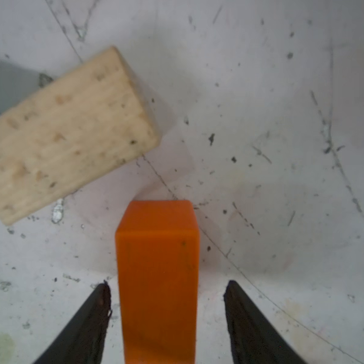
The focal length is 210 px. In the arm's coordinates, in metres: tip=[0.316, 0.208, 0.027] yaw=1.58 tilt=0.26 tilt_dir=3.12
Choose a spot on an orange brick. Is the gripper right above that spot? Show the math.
Orange brick: pixel (157, 267)
Spot straight below the gripper: (165, 295)
Gap right in the image ≈ -0.003 m
Gap up in the image ≈ 0.025 m
Image right, in the arm's axes = (cos(yaw), sin(yaw)) = (cos(1.58), sin(1.58)) = (-0.009, 1.000)
Image up, in the arm's axes = (-sin(yaw), cos(yaw)) = (-1.000, -0.009)
Move = gap right × image right + gap up × image up = -0.003 × (-0.009, 1.000) + 0.025 × (-1.000, -0.009) = (-0.025, -0.003) m
Target = tip + move = (0.316, 0.208) + (-0.025, -0.003) = (0.291, 0.205) m
Length of the move = √((-0.025)² + (-0.003)²) = 0.025 m
Lined up (within 0.02 m)? 0.025 ≥ 0.02, so no
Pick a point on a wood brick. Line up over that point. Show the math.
Wood brick: pixel (55, 135)
Spot straight below the gripper: (165, 295)
Gap right in the image ≈ -0.033 m
Gap up in the image ≈ 0.068 m
Image right, in the arm's axes = (cos(yaw), sin(yaw)) = (cos(1.58), sin(1.58)) = (-0.009, 1.000)
Image up, in the arm's axes = (-sin(yaw), cos(yaw)) = (-1.000, -0.009)
Move = gap right × image right + gap up × image up = -0.033 × (-0.009, 1.000) + 0.068 × (-1.000, -0.009) = (-0.068, -0.034) m
Target = tip + move = (0.316, 0.208) + (-0.068, -0.034) = (0.248, 0.174) m
Length of the move = √((-0.068)² + (-0.034)²) = 0.076 m
Already lined up (within 0.02 m)? 0.076 ≥ 0.02, so no
